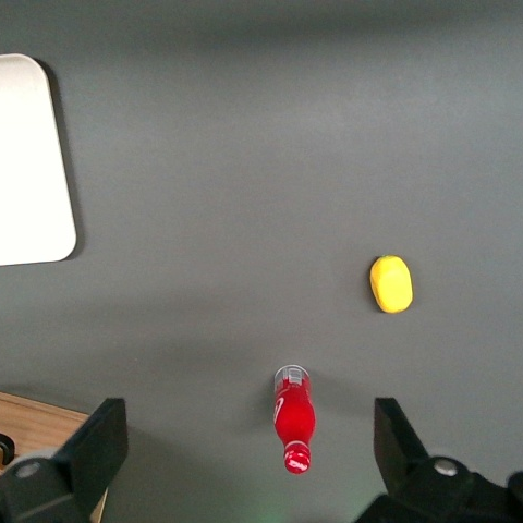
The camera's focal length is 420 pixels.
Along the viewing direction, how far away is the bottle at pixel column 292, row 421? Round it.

50 centimetres

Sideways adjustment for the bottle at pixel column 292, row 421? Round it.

3 centimetres right

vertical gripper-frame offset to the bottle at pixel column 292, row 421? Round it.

18 centimetres down

